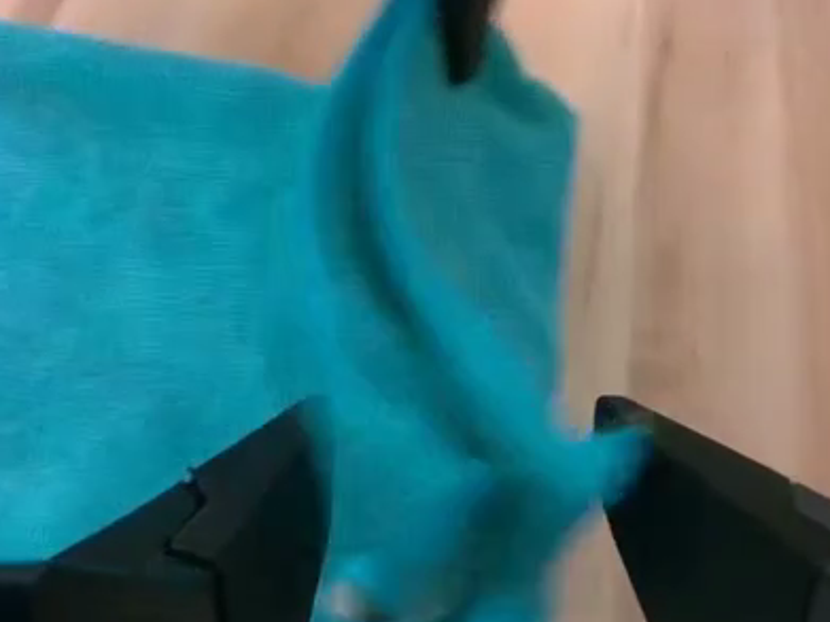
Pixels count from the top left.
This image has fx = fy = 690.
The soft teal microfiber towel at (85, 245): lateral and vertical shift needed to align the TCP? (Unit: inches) Adjust 3.5 inches to the left and 0.4 inches up.
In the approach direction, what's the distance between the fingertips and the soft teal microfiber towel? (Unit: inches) Something like 2.7 inches.
